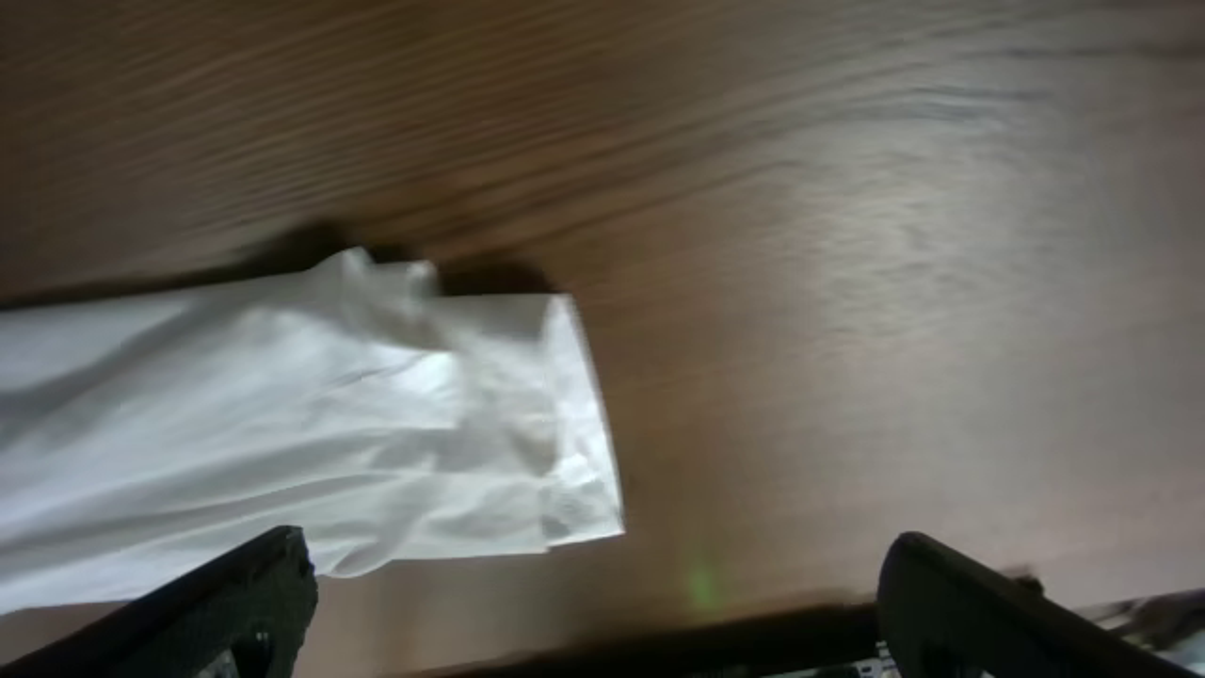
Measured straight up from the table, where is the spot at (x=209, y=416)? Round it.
about 0.02 m
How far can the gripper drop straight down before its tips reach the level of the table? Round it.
about 0.10 m
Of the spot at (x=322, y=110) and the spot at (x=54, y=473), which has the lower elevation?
the spot at (x=322, y=110)
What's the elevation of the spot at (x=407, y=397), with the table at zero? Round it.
about 0.02 m
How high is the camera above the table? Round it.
about 0.15 m
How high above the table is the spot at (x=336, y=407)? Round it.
about 0.02 m
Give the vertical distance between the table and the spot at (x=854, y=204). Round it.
about 0.00 m
